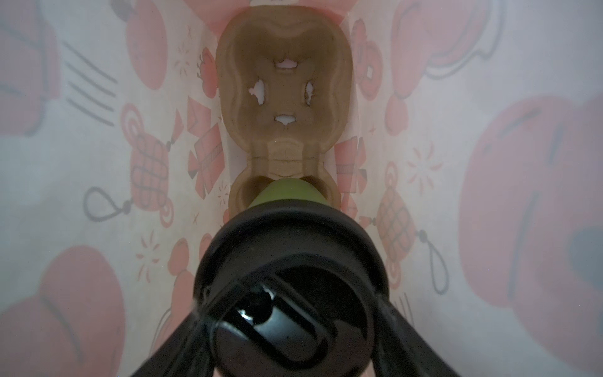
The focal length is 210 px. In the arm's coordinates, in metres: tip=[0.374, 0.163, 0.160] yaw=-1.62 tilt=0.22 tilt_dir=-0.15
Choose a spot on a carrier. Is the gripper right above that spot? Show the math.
Carrier: pixel (283, 82)
Where the gripper would land: (290, 299)
Error right in the image ≈ -0.002 m
Error up in the image ≈ 0.102 m
Image right, in the arm's axes = (cos(yaw), sin(yaw)) = (cos(-1.62), sin(-1.62)) = (-0.049, -0.999)
Image up, in the arm's axes = (-sin(yaw), cos(yaw)) = (0.999, -0.049)
Move = error right × image right + error up × image up = -0.002 × (-0.049, -0.999) + 0.102 × (0.999, -0.049) = (0.102, -0.003) m
Goal = tip + move = (0.374, 0.163) + (0.102, -0.003) = (0.476, 0.160) m
Length of the move = √(0.102² + (-0.003)²) = 0.102 m
Lined up (within 0.02 m)? 0.102 ≥ 0.02, so no
